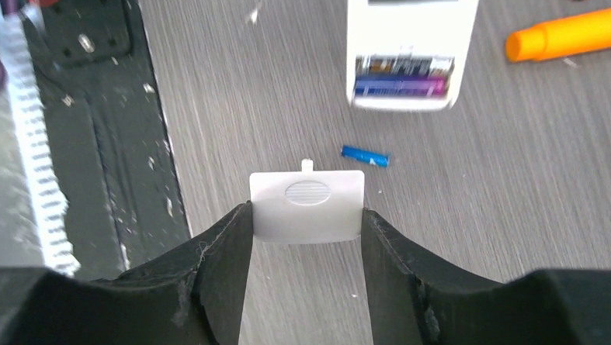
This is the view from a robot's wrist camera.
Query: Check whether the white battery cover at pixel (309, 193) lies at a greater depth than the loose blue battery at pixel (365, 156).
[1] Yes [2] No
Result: 2
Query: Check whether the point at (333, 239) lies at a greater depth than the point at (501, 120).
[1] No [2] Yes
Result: 1
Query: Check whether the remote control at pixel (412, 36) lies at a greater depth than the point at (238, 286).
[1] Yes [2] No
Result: 1
